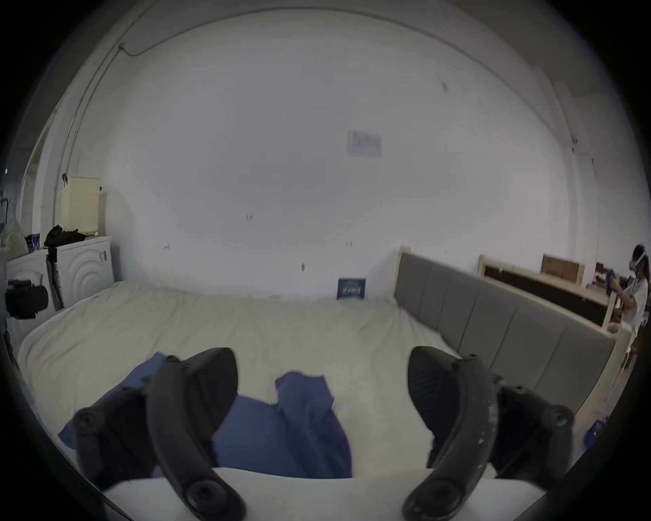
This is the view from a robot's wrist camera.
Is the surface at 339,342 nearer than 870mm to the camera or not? Yes.
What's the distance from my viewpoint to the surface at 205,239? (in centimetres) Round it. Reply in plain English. The camera is separated from the surface at 205,239 by 106cm.
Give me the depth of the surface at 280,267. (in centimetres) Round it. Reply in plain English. From the viewpoint of this photo, the surface at 280,267 is 114cm away.
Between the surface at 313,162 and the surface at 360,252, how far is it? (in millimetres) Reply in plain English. As the crow flies, the surface at 360,252 to the surface at 313,162 is 622mm.
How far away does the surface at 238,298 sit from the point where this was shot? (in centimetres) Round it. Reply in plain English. The camera is separated from the surface at 238,298 by 101cm.
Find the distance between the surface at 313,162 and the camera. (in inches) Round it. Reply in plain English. The surface at 313,162 appears at a camera distance of 41in.
